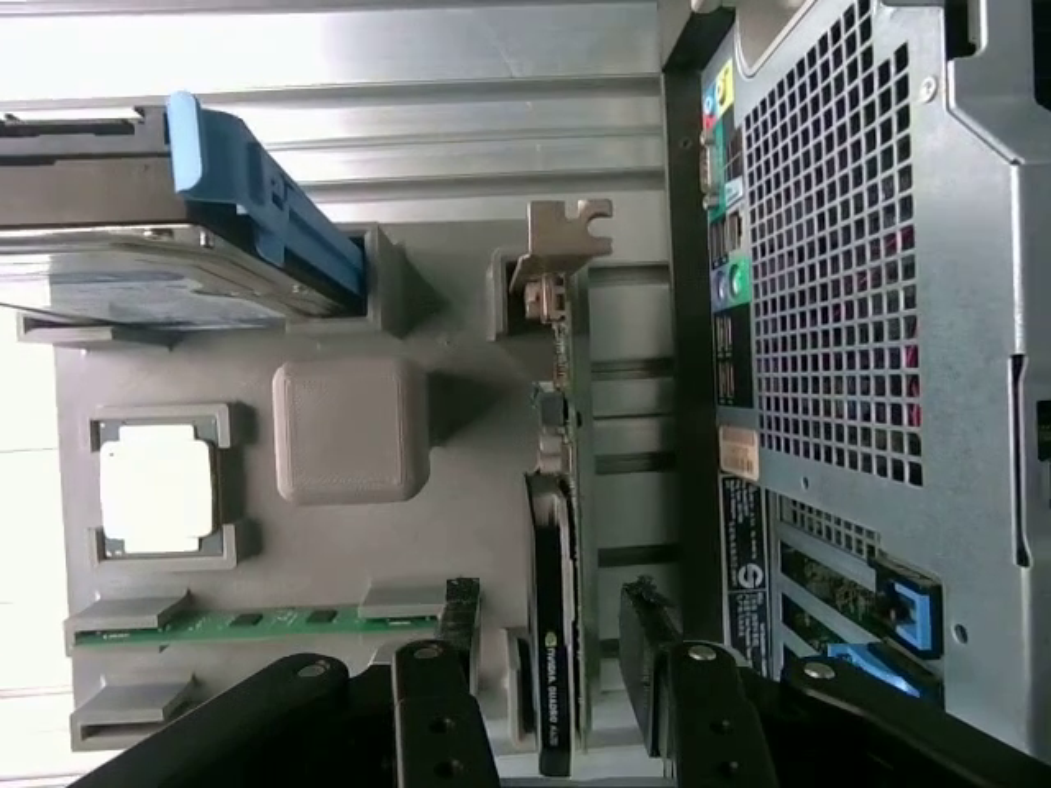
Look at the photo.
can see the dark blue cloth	No.
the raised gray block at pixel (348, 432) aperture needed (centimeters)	3.0
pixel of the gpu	(552, 657)
